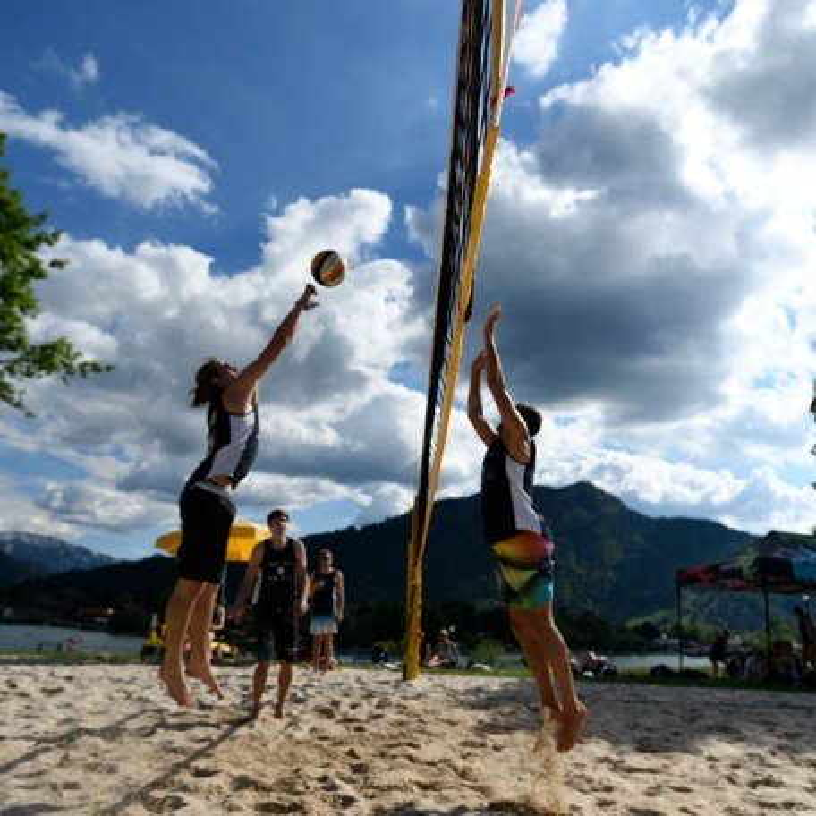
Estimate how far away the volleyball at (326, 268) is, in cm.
412.9
